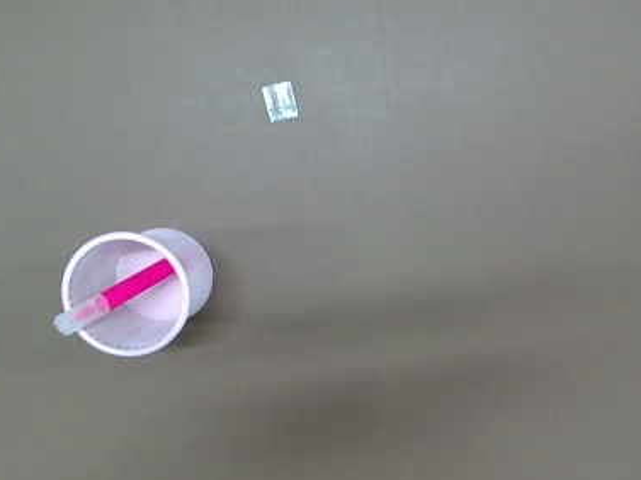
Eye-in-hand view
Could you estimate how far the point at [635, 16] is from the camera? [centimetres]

About 53.6 cm

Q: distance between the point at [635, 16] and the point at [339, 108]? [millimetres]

About 260 mm

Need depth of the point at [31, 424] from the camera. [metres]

About 0.603 m

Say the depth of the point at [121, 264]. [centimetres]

About 56.3 cm

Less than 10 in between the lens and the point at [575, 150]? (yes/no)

No

